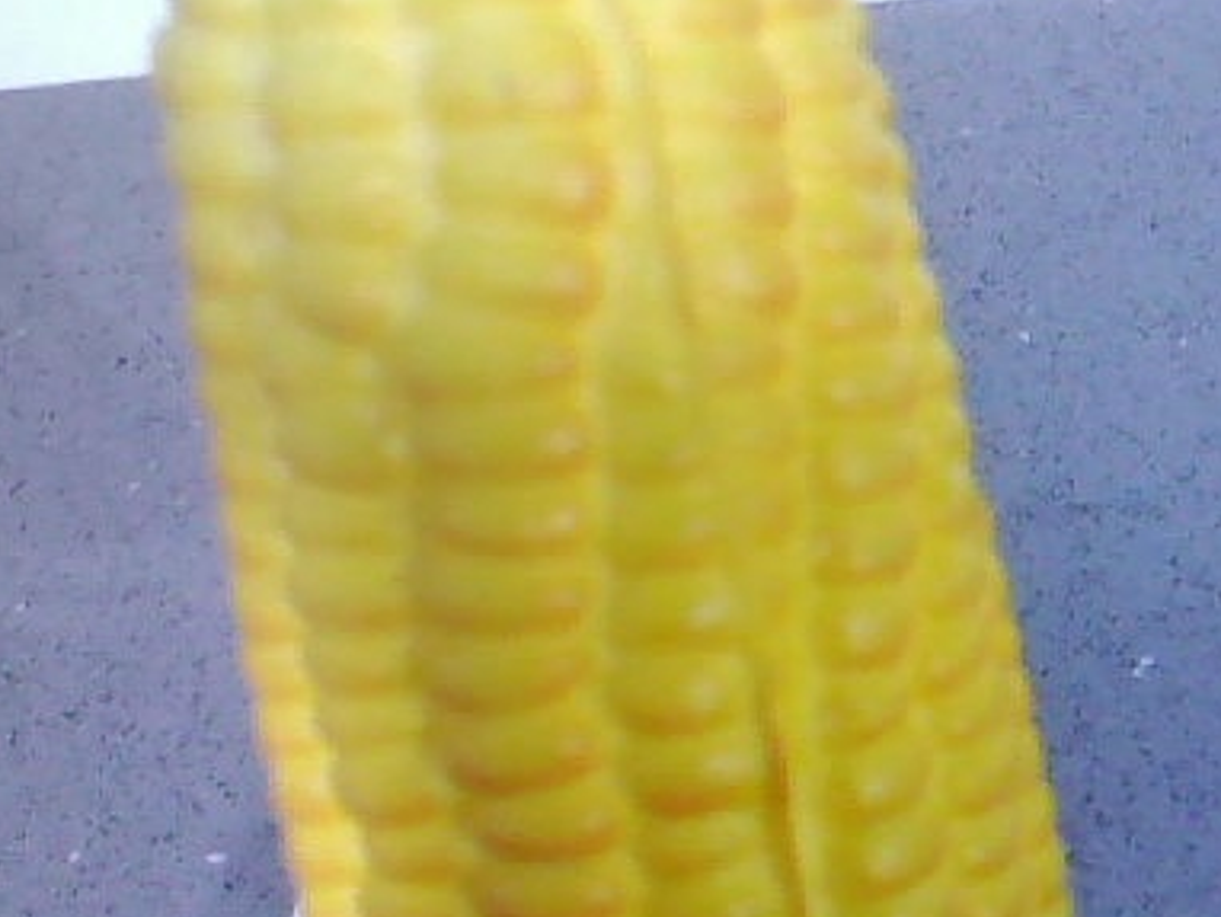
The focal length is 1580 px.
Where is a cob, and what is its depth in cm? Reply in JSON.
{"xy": [621, 583], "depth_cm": 7.9}
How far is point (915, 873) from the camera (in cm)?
8.7
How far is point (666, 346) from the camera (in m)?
0.078
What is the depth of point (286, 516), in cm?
8.1
